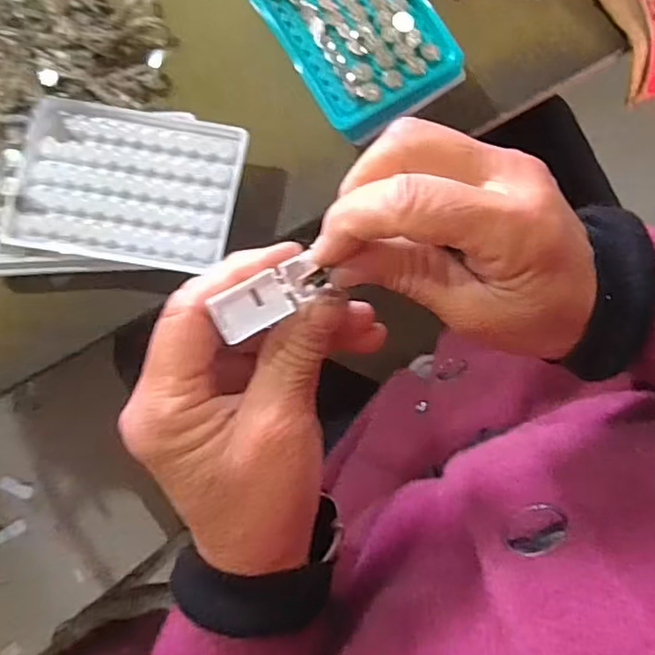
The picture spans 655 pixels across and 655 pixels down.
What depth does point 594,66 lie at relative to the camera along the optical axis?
37.4 centimetres

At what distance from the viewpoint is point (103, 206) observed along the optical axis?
390 millimetres

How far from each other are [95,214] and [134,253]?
0.04m

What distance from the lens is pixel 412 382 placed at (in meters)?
0.49

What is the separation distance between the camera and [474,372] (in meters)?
0.46

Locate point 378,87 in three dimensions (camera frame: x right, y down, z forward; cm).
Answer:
(3.2, -15.1, 34.8)

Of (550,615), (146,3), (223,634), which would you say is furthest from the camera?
(146,3)

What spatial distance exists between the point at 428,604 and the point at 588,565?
7.4 centimetres

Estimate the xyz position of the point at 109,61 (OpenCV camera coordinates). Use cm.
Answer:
(-14.4, -18.3, 41.0)

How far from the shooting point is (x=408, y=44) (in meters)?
0.34

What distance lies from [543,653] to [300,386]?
124 mm

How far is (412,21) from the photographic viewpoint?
0.34m

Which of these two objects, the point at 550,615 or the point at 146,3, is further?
the point at 146,3

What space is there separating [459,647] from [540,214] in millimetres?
167

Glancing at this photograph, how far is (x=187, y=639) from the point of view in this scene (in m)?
0.27

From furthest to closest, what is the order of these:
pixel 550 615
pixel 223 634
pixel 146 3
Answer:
1. pixel 146 3
2. pixel 223 634
3. pixel 550 615

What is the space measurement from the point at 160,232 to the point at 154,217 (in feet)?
0.03

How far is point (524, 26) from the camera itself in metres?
0.38

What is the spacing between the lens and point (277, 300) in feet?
0.80

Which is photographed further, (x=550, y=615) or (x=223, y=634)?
(x=223, y=634)

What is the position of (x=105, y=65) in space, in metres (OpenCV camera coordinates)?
(-0.146, -0.180, 0.409)

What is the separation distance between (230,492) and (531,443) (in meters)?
0.15
